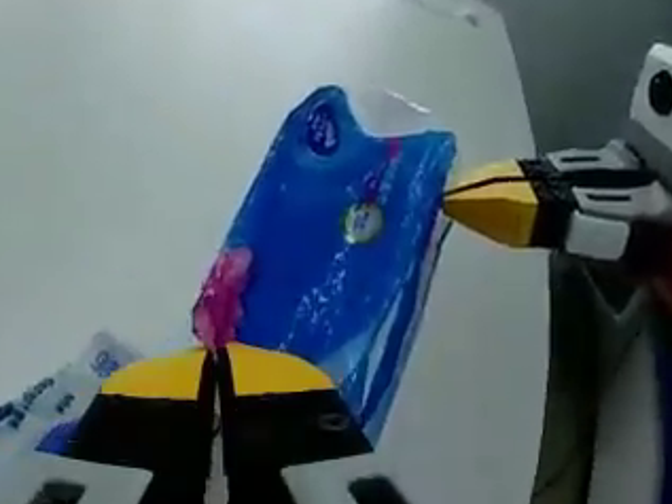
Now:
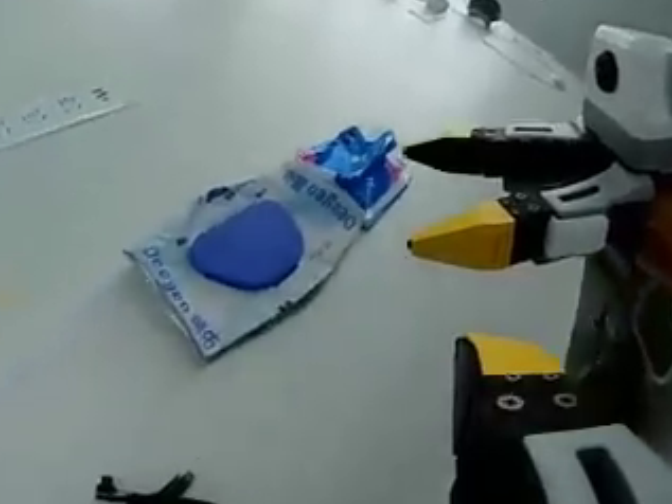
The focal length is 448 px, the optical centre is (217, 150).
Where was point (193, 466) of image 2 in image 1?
out of view
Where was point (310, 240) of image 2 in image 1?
hidden
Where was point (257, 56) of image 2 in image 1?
[58, 95]
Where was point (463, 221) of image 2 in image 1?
moved
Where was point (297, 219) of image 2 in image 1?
hidden
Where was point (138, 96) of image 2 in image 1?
out of view
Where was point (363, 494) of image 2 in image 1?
out of view
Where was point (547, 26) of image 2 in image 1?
out of view
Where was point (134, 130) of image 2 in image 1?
out of view
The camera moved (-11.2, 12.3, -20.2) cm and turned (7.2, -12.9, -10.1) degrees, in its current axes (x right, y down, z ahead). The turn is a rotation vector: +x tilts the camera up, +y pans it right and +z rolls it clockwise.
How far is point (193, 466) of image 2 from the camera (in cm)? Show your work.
Match in image 1: out of view, so can't triangulate
Depth by eye: about 24.0 cm
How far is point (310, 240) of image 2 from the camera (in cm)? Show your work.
Match in image 1: hidden, so can't triangulate
Depth by eye: about 39.5 cm
